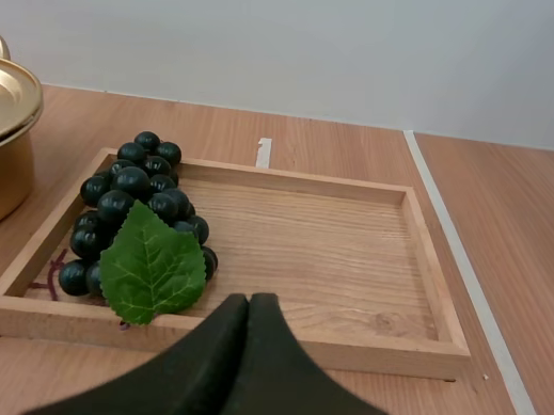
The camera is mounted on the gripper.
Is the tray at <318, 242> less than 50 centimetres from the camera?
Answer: Yes
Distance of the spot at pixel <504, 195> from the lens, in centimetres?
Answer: 39.4 centimetres
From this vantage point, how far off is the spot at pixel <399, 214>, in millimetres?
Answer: 337 millimetres
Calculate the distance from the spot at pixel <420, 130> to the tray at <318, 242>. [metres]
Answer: 0.253 metres
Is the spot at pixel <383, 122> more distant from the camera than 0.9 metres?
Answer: No
